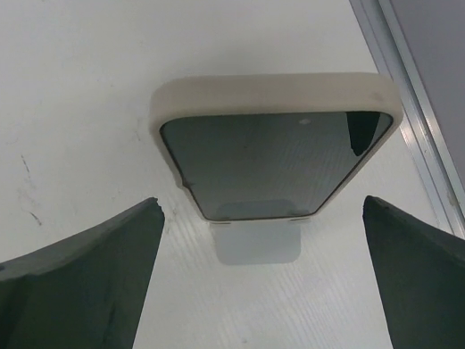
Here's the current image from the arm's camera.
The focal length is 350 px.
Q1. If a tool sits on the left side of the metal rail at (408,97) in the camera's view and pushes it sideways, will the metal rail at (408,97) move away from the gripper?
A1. Yes

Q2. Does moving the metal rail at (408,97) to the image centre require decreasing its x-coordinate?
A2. Yes

